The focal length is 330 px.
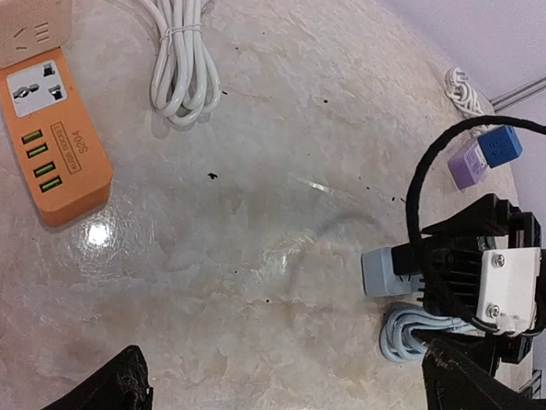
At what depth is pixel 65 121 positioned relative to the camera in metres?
0.16

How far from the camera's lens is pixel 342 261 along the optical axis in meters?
0.28

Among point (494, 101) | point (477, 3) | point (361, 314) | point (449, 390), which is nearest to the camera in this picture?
point (449, 390)

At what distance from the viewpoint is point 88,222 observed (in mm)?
179

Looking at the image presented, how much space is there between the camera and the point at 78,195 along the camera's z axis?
0.15 meters

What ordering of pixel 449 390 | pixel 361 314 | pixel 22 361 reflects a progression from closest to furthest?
pixel 449 390, pixel 22 361, pixel 361 314

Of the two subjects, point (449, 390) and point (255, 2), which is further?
point (255, 2)

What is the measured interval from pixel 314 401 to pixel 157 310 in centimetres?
14.2

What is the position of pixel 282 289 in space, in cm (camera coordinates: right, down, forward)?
(0.7, 6.3, 23.7)

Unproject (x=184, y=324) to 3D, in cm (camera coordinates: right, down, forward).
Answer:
(-5.7, 7.6, 19.3)

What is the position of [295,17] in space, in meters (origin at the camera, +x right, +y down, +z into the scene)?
(0.026, -0.226, 0.345)

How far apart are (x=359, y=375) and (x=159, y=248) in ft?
0.65

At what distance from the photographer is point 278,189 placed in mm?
261

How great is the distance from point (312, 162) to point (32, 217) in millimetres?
227

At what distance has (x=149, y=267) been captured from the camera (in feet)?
0.63

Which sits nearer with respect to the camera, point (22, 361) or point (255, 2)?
point (22, 361)

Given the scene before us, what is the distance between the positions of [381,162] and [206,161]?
8.02 inches

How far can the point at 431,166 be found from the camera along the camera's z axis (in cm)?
40.6

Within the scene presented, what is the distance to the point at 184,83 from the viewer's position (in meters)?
0.20

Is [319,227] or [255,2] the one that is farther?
[255,2]

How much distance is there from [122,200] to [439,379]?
0.638 ft

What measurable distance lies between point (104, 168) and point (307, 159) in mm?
176

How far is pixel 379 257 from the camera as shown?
271 mm
